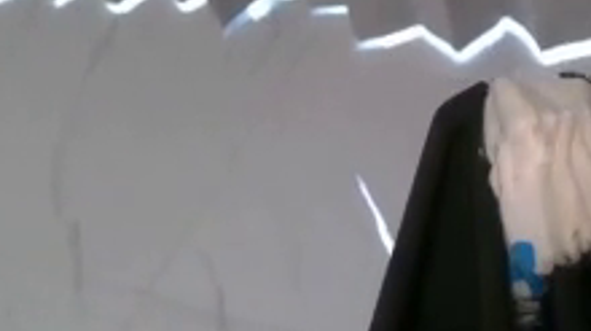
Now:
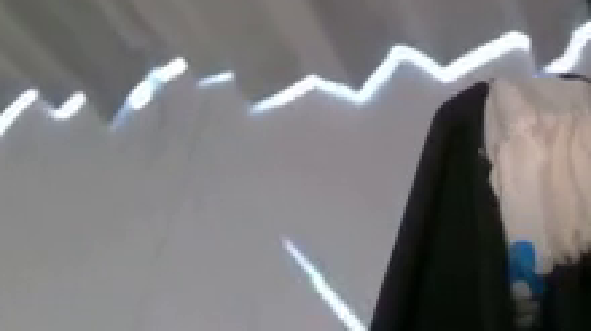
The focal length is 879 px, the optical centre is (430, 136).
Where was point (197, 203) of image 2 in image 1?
[280, 120]
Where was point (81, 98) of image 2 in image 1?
out of view
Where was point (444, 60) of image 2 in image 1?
[545, 44]
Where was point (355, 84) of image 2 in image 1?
[458, 45]
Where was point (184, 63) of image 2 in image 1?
out of view
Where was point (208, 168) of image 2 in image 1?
[298, 90]
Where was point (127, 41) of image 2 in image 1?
out of view
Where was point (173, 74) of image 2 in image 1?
out of view
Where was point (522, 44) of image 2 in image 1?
out of view
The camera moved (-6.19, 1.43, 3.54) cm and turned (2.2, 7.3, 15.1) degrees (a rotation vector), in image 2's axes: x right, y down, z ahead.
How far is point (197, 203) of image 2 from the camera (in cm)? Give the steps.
In image 1: (280, 120)
Lens distortion: small
With the camera's turn undone = (280, 120) rotated by (-2.2, -7.3, -15.1) degrees = (168, 209)
Parallax in x = 168 - 197 = -29 px
Pixels from centre = 168 - 430 = -262 px
Depth = (focal length * move right - pixels from centre * move ahead) / parallax = (879 * (-6.19) - (-262) * 3.54) / (-29) = (-5441.01 - (-927.48)) / (-29) = -4513.53 / (-29) = 155.6 cm
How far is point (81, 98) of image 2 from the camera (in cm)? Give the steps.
In image 1: out of view, so can't triangulate
Estimated depth: about 180.5 cm
